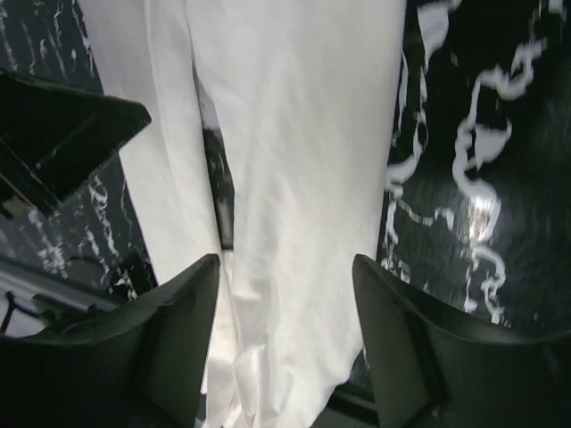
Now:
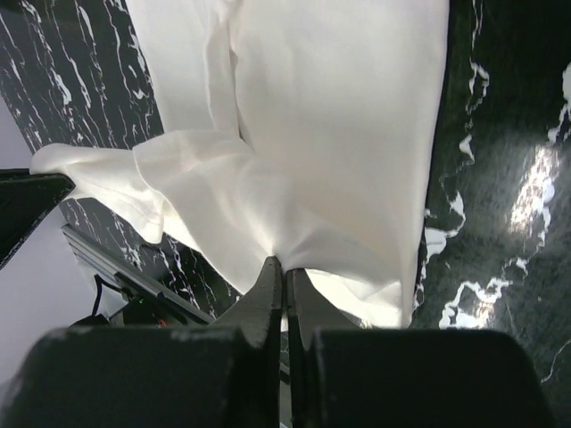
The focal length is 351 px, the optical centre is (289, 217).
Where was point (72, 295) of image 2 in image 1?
out of view
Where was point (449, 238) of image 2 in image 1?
[451, 10]
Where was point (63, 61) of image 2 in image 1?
out of view
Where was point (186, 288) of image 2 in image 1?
[121, 278]
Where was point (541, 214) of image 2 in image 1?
out of view
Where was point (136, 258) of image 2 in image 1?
[58, 260]
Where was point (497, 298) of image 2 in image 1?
[528, 81]
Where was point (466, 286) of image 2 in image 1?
[482, 84]
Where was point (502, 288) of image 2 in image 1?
[534, 60]
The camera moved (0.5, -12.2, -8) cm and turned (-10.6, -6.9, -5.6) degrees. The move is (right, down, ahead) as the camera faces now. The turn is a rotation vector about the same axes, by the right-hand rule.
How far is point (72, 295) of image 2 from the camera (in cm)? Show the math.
In image 1: out of view, so can't triangulate
Estimated depth ≈ 82.4 cm
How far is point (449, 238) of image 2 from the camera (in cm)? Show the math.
In image 1: (451, 10)
Lens distortion: small
Without the rotation = (451, 10) rotated by (10.6, 6.9, 5.6) degrees = (563, -87)
Parallax in y = -87 - 238 = -325 px
Pixels from centre = -87 - 217 = -304 px
Depth = (focal length × move down - pixels from centre × move ahead) / parallax = (351 × (-12.2) - (-304) × (-8)) / (-325) = (-4282.2 - 2432) / (-325) = -6714.2 / (-325) = 20.7 cm
